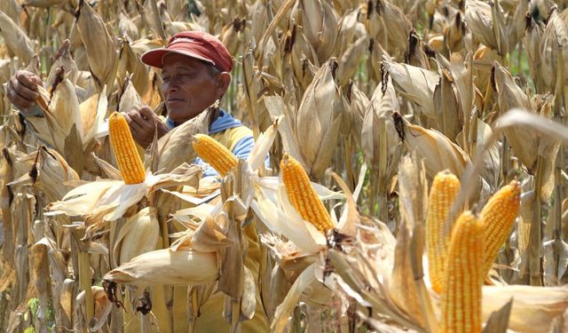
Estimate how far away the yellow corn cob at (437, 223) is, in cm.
150.2
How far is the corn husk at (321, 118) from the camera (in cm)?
254.1
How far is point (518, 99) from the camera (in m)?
2.71
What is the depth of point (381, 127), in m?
2.79
